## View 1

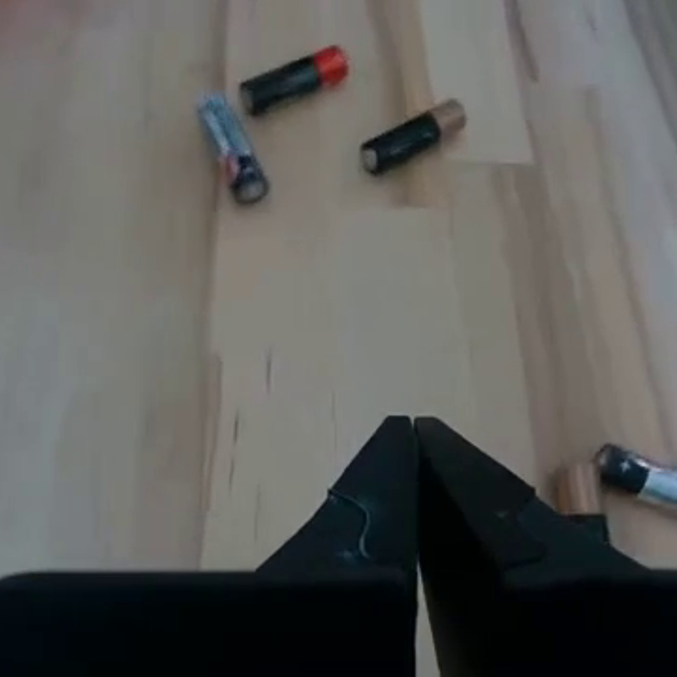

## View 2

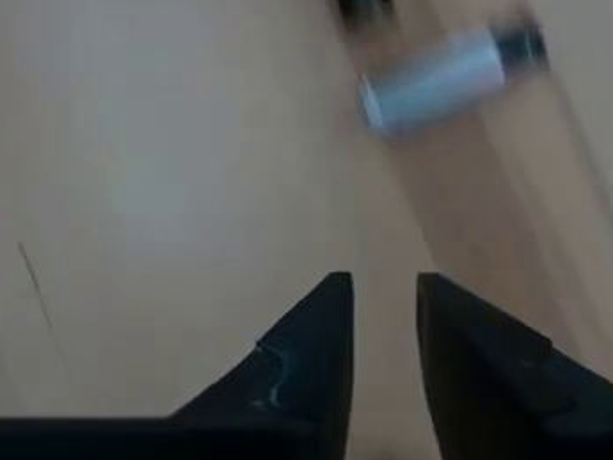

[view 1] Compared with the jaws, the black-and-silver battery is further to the right in the image.
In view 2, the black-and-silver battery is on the right.
